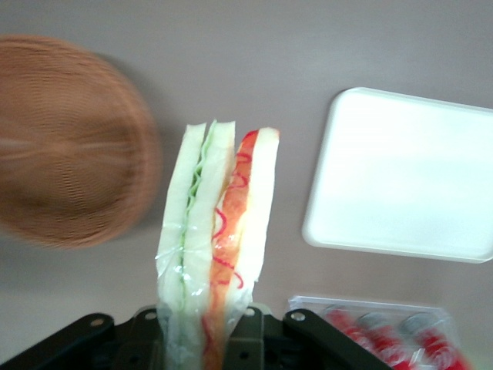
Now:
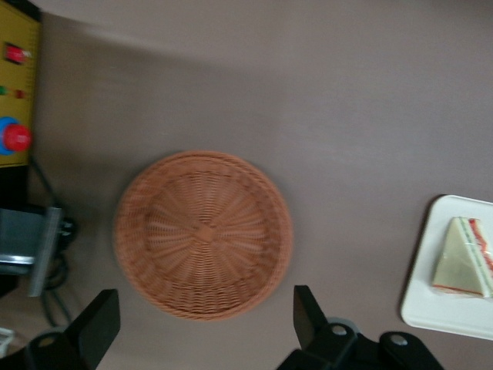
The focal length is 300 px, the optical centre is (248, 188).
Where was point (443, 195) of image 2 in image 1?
[348, 89]
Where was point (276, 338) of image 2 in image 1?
hidden
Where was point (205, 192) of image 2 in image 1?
[48, 95]
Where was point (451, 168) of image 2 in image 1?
[358, 50]
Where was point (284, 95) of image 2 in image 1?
out of view
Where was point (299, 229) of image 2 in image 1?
[178, 137]
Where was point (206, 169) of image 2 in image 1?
[38, 64]
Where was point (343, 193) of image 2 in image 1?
[227, 90]
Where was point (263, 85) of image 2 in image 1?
out of view
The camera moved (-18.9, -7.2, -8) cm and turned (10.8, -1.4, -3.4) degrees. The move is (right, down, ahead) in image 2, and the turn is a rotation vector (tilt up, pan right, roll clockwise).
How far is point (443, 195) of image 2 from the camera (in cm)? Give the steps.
Same point in image 1: (348, 89)
Lens distortion: small
Without the rotation = (348, 89) rotated by (-10.8, 1.4, 3.4) degrees = (356, 154)
Shift in x = 356 - 443 = -87 px
Pixels from centre = 356 - 248 = 108 px
Depth = (focal length × move right - pixels from centre × move ahead) / shift = (300 × (-18.9) - 108 × (-8)) / (-87) = (-5670 - (-864)) / (-87) = -4806 / (-87) = 55.2 cm
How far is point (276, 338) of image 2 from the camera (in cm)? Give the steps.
Same point in image 1: hidden, so can't triangulate
Depth ≈ 58.4 cm
